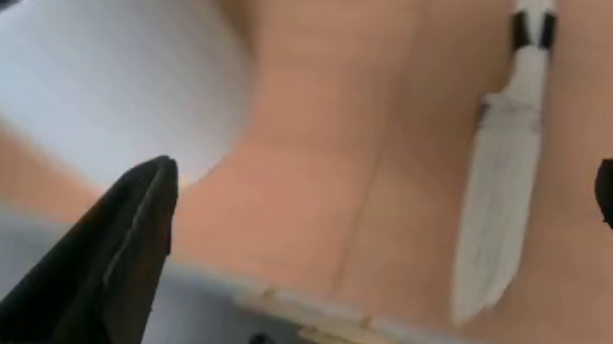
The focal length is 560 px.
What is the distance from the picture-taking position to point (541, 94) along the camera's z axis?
1.313 feet

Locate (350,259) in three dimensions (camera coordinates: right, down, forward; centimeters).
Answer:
(3.1, 6.2, 39.5)

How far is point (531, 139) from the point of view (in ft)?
1.26

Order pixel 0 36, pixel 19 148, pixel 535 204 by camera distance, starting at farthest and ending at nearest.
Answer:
pixel 19 148
pixel 535 204
pixel 0 36

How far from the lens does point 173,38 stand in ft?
1.14

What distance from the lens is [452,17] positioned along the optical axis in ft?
1.49

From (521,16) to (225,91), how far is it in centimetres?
23.0

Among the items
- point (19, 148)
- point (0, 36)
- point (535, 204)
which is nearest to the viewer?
point (0, 36)

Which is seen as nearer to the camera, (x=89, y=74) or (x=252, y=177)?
(x=89, y=74)

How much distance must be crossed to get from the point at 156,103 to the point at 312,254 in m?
0.15

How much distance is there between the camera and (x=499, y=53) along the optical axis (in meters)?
0.43

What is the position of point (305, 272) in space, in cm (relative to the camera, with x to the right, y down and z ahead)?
(0.0, 7.2, 39.8)

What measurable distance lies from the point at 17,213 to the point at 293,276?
0.797ft

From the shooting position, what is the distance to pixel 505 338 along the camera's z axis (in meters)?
0.35

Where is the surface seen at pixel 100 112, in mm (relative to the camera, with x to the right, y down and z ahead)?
(-119, -34, 338)

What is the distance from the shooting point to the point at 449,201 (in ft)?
1.29

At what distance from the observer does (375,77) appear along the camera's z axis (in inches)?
17.71

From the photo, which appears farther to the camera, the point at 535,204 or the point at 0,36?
the point at 535,204

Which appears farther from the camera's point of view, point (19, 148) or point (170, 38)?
point (19, 148)

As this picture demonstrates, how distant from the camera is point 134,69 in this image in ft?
1.08

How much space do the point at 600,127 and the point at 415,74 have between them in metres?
0.14

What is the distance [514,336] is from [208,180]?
251mm

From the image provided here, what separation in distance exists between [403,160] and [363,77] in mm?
80
